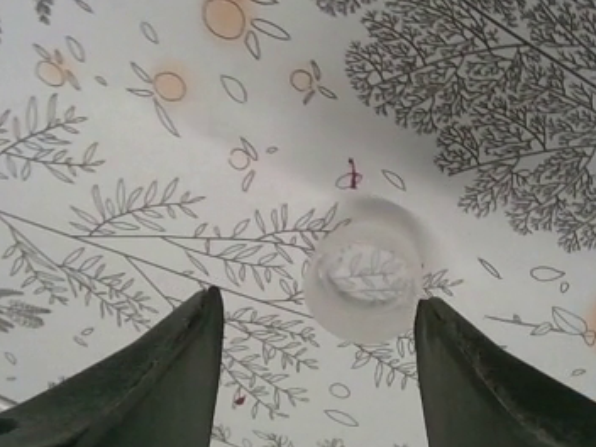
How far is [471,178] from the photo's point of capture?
0.171m

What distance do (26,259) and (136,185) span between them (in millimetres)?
50

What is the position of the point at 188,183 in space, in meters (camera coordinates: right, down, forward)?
(-0.031, -0.011, 0.190)

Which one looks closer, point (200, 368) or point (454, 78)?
point (200, 368)

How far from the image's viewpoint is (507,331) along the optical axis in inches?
7.47

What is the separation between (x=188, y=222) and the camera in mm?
195

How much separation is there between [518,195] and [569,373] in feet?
0.195

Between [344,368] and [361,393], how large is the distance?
0.036 feet

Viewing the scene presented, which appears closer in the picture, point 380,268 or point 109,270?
point 380,268

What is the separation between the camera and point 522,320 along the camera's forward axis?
0.613 ft

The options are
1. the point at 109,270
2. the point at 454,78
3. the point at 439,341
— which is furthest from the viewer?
the point at 109,270

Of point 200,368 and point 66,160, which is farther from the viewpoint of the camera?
point 66,160

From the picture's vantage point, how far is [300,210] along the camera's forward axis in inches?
7.32

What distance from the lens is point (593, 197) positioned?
167 mm

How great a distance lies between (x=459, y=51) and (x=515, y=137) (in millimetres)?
26

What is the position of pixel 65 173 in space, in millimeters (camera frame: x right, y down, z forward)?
(-68, -15, 197)

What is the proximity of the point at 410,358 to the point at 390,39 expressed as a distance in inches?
3.75

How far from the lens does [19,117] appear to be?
0.191 meters

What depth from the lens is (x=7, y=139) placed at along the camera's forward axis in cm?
19.6

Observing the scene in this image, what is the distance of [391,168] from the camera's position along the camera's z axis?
175 millimetres

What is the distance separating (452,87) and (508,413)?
0.100m

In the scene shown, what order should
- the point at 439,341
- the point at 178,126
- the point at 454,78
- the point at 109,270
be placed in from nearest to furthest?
the point at 439,341 → the point at 454,78 → the point at 178,126 → the point at 109,270

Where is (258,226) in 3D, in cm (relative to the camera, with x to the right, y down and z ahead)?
(-1.1, 0.1, 19.1)
